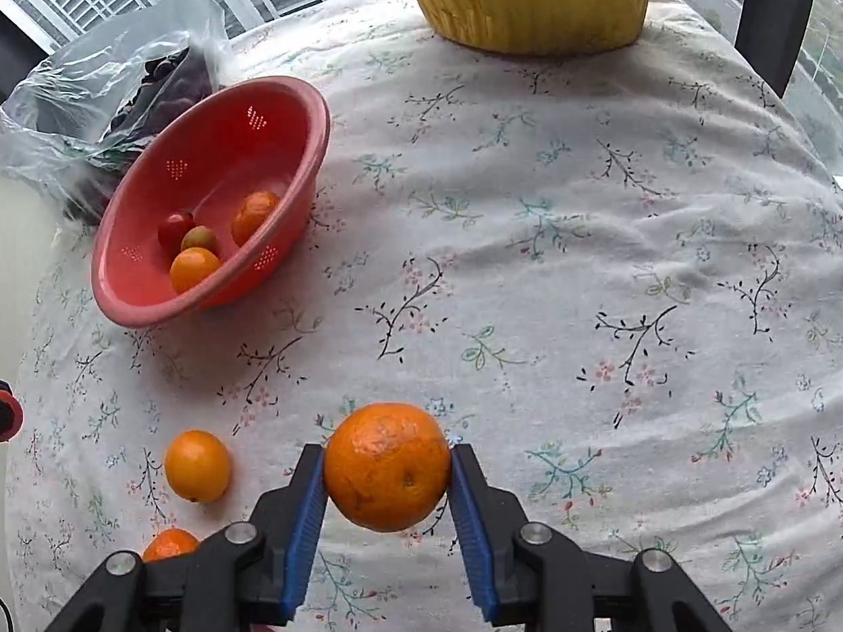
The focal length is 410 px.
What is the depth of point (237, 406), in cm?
22.8
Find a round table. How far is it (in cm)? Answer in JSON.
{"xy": [655, 288], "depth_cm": 17.2}
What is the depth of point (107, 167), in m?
0.296
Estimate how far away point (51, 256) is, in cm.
38.9
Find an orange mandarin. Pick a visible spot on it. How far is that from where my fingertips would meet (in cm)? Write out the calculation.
Where the fingertips would meet: at (389, 465), depth ≈ 12.9 cm
Orange mandarin: at (387, 477), depth ≈ 10.5 cm
Ahead = object depth - fingertip depth = 10.5 - 12.9 = -2.4 cm
Right of the fingertips ≈ -0.1 cm
Down from the fingertips ≈ -0.3 cm
Distance = sqrt(ahead^2 + right^2 + down^2) = sqrt((-2.4)^2 + (-0.1)^2 + (-0.3)^2) = 2.4 cm
